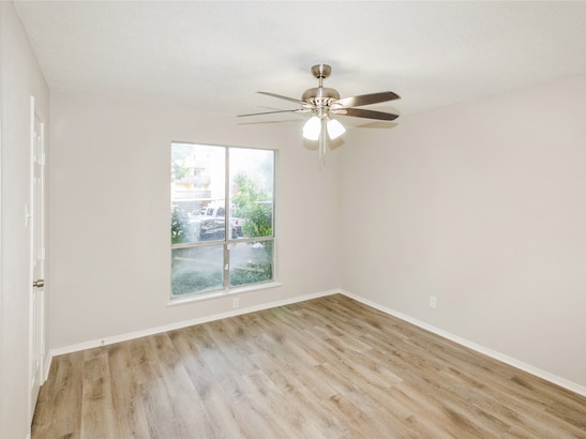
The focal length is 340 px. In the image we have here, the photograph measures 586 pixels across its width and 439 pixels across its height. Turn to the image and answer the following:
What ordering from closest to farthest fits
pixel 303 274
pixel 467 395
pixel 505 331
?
pixel 467 395 → pixel 505 331 → pixel 303 274

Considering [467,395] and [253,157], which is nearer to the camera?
[467,395]

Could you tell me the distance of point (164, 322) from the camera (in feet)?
12.9

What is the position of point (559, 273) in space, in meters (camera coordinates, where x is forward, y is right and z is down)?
(2.93, 2.30, 0.47)

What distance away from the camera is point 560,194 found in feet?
9.51

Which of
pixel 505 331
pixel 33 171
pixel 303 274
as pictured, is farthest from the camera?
pixel 303 274

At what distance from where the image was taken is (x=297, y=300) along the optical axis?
496 centimetres

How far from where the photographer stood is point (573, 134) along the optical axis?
2808mm

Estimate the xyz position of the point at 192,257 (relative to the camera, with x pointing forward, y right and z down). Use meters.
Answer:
(4.19, -1.25, 0.47)

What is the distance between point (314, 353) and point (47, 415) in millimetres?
2221

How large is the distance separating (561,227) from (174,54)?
3.40 meters

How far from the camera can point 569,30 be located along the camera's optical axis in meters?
2.04

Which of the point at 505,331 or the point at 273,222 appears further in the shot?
the point at 273,222

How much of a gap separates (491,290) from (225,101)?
3.34 m

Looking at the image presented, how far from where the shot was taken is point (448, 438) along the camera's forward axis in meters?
2.28

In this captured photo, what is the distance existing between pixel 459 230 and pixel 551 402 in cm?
168

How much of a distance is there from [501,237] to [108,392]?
12.4 feet

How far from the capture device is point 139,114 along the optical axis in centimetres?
365

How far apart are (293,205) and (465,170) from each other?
223 centimetres

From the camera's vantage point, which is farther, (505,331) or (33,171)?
(505,331)

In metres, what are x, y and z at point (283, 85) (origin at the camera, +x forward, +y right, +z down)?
(3.01, -0.09, -1.19)

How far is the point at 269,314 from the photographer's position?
447 cm

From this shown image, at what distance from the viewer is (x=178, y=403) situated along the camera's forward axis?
262cm
